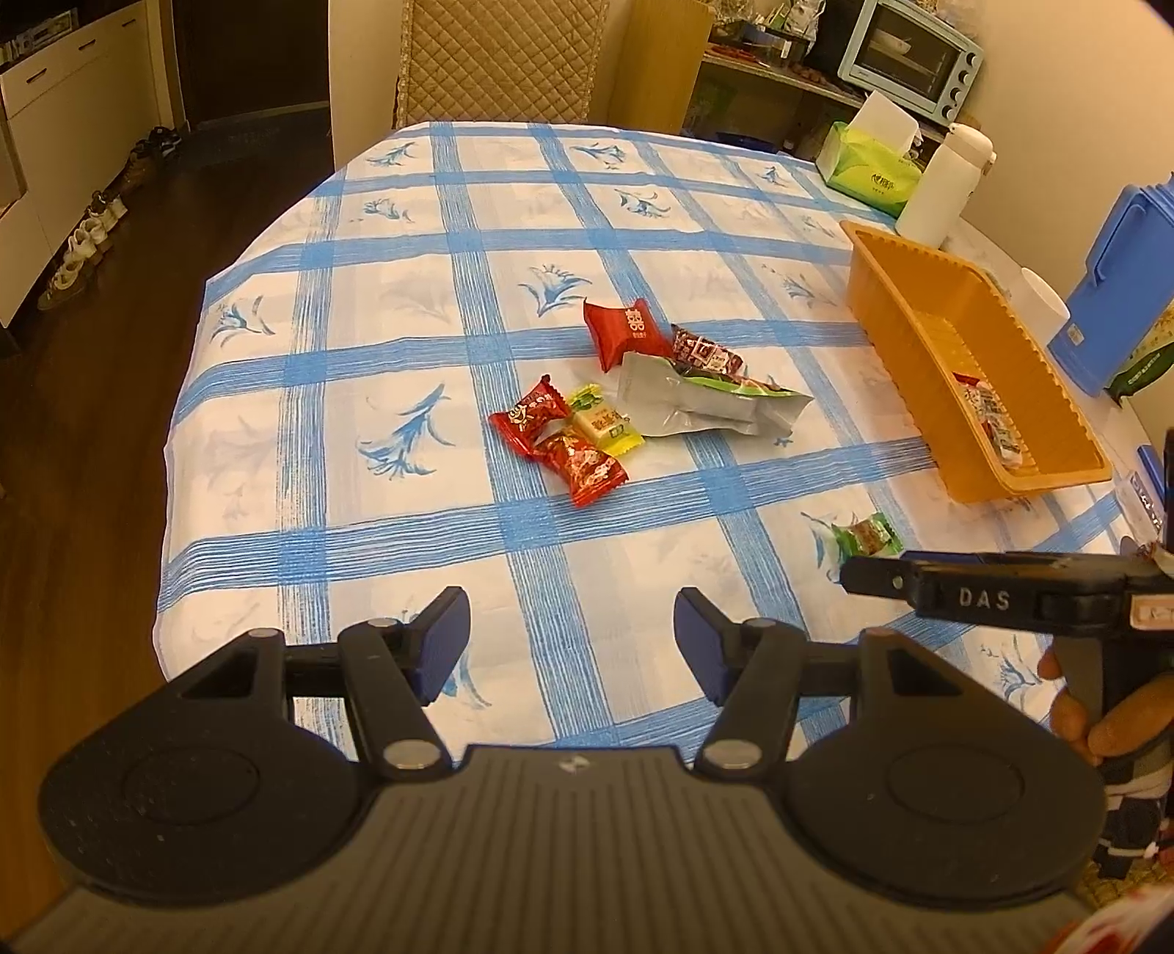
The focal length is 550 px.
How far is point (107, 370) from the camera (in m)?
1.129
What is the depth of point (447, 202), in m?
0.420
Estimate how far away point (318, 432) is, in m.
0.275
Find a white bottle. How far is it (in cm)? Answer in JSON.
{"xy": [952, 177], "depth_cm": 48.1}
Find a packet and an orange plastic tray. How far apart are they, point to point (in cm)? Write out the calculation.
Packet: at (593, 415), depth: about 29.7 cm
Orange plastic tray: at (927, 310), depth: about 46.4 cm
Difference across the image: about 37.9 cm
Depth difference = 46.4 - 29.7 = 16.7 cm
Distance = sqrt(difference across the image^2 + depth difference^2) = sqrt(37.9^2 + 16.7^2) = 41.4 cm
